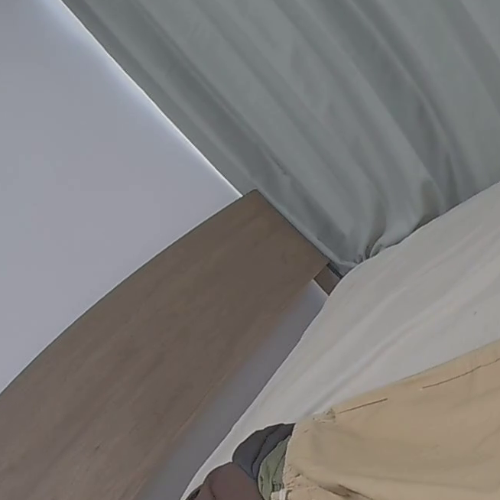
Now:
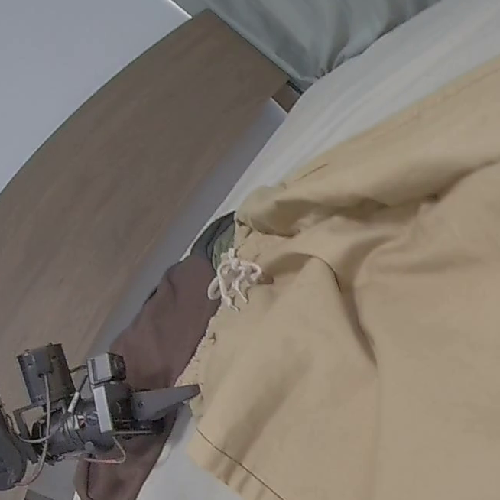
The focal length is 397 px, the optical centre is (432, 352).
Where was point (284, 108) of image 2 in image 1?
[325, 290]
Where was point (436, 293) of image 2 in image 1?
out of view
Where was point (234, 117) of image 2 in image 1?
[277, 298]
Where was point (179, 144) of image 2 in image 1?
[223, 323]
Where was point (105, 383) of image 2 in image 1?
out of view
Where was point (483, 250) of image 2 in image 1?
out of view
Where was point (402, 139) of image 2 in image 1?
[459, 405]
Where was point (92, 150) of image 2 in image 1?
[140, 320]
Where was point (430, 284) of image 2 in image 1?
out of view
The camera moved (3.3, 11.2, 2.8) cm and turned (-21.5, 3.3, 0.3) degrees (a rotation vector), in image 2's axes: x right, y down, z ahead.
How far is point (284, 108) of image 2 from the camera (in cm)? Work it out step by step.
In image 1: (325, 290)
Lens distortion: too large to triangulate
Estimated depth ≈ 118.8 cm
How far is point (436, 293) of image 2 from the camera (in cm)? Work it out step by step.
In image 1: out of view, so can't triangulate
Estimated depth ≈ 20.3 cm
